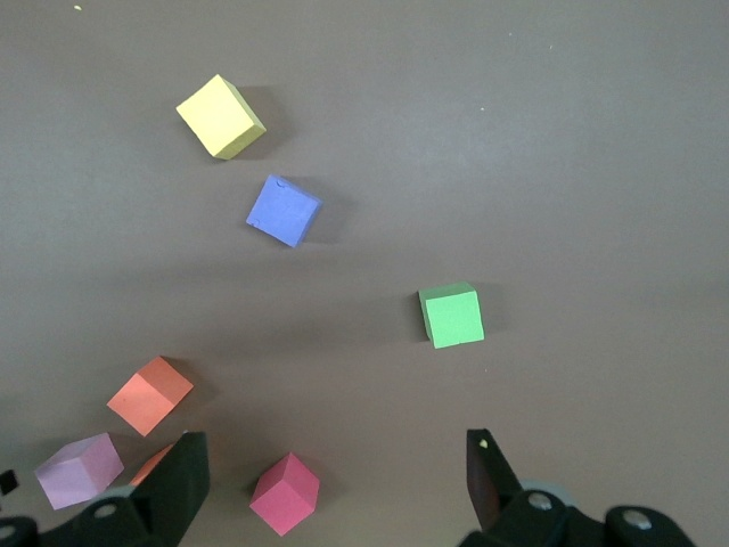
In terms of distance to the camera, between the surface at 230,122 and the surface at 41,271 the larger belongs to the surface at 41,271.
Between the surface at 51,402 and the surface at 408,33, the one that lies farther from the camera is the surface at 51,402.
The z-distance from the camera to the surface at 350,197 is 54.0 cm.
